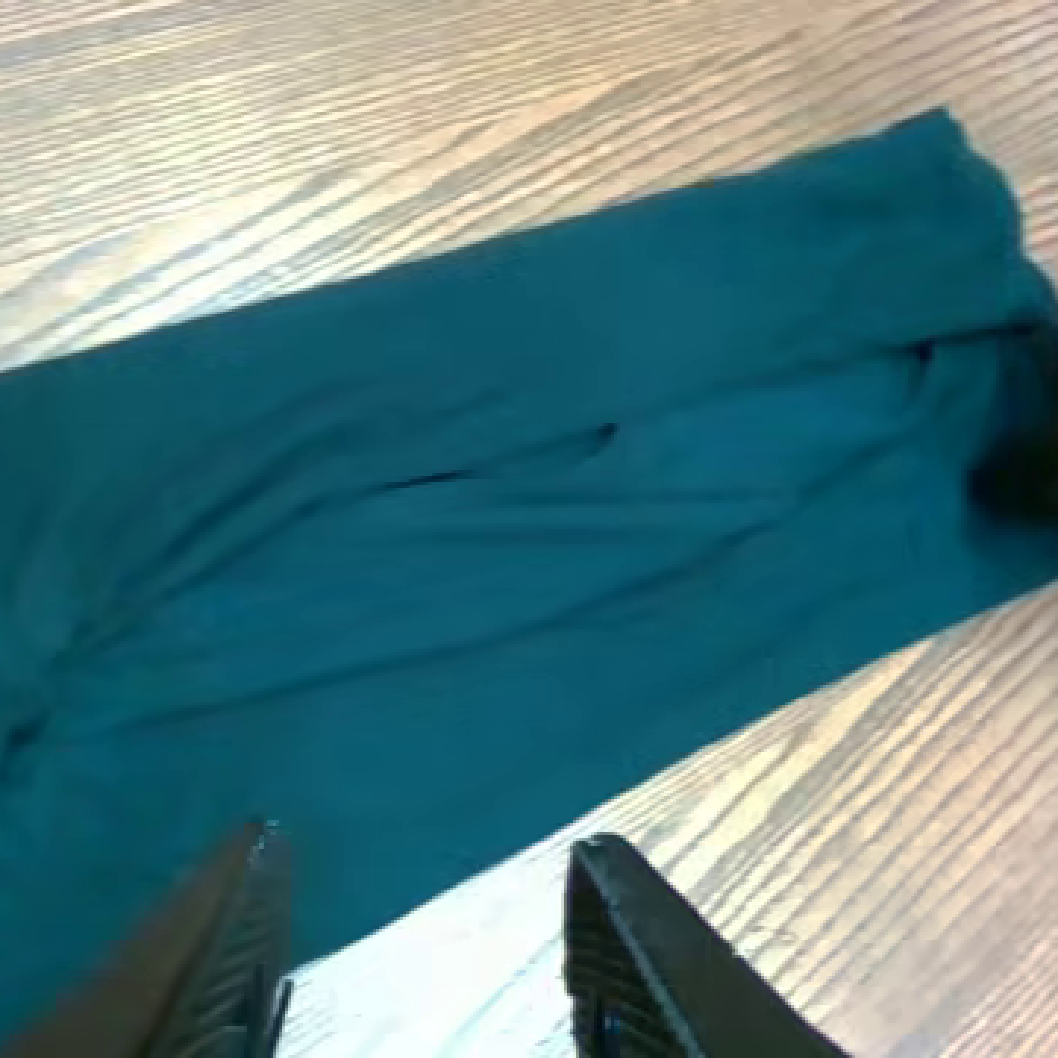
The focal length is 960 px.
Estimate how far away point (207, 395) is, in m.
0.341
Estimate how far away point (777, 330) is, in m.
0.418
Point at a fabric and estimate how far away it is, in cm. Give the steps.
Location: (351, 562)
Edge pixels: (179, 328), (350, 940)
Size in the image = sqrt((350 - 179)^2 + (940 - 328)^2) = 635 px
Real size: about 21.8 cm
Depth = focal length * real size / size in the image = 960 * 21.8 / 635 = 33.0 cm
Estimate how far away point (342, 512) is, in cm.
34.2
